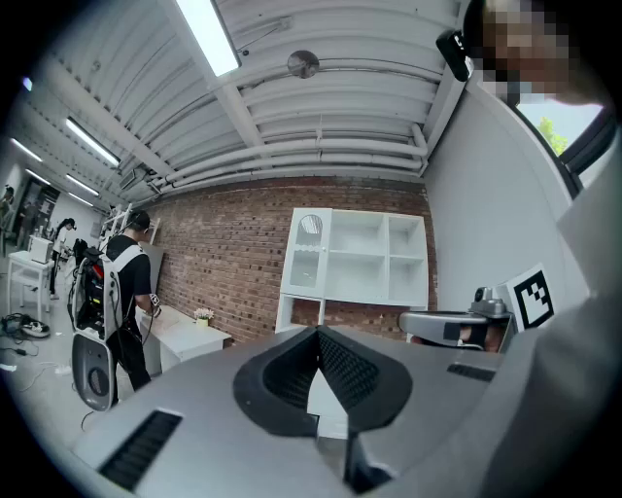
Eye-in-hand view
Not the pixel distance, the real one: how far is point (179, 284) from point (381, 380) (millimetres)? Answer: Roughly 2311mm in a straight line.
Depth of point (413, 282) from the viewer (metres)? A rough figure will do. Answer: Roughly 0.98m from the viewpoint.
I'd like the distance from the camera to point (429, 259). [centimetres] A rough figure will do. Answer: I'd estimate 116cm.
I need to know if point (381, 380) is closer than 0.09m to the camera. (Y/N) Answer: Y
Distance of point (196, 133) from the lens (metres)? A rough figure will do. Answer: That's 1.28m.
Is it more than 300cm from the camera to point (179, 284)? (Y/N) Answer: N
